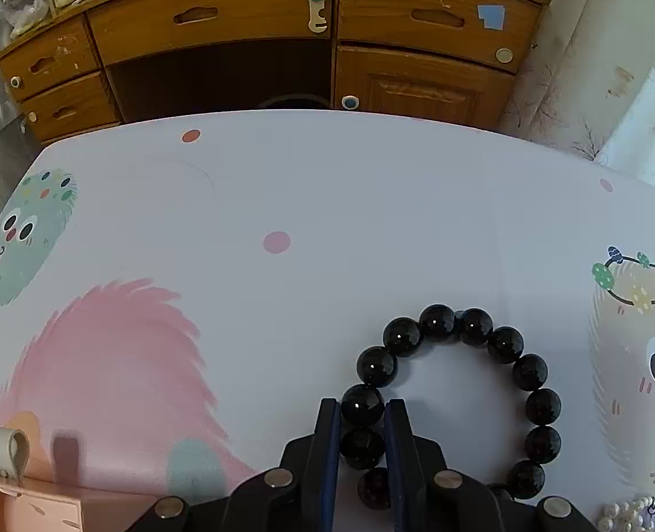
1. At what distance from the camera does point (397, 411) appear? (in cm)
approx. 10.6 cm
2. So how far is point (224, 377) from point (87, 285)? (in cm)
approx. 9.7 cm
3. If I drew a straight line from point (106, 295) to point (397, 411), how long would it be? (in cm)
approx. 14.7 cm
4. Depth of point (125, 80) from the viewer? (in cm)
approx. 65.1 cm
5. If I'm looking through this camera, how far away is point (106, 295)? (in cm)
approx. 15.4 cm
6. Is point (87, 285) less than 30 cm from the camera? Return a boolean.
true
7. I'm wondering how far point (125, 80) is from point (157, 291). (in cm)
approx. 78.0 cm
8. What's the distance from my viewpoint to point (286, 347)? (in cm)
approx. 13.9 cm
